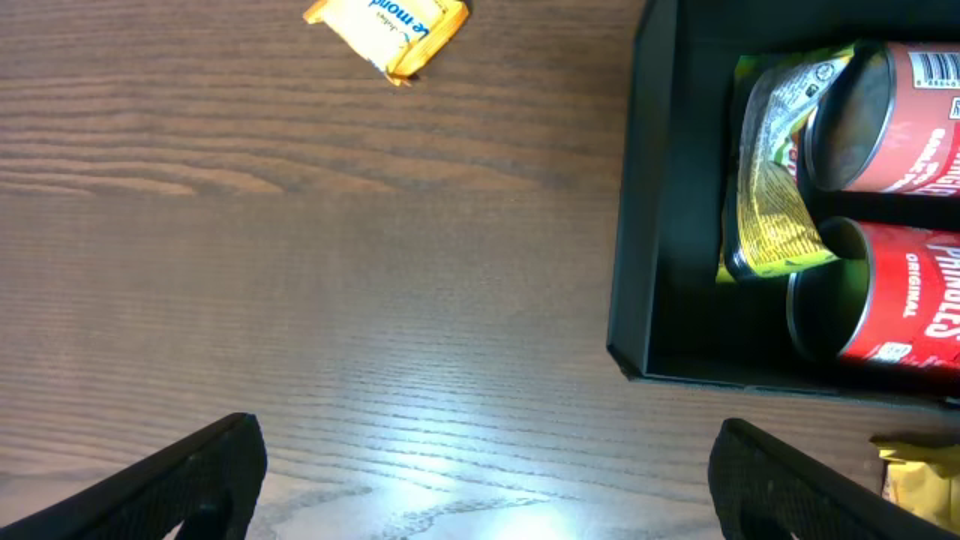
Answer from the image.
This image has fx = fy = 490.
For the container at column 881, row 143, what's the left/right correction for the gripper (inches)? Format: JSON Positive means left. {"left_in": -6.5}
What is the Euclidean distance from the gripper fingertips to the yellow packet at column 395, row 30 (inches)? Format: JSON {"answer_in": 9.7}
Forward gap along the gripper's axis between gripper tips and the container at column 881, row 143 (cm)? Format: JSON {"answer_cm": 13.3}
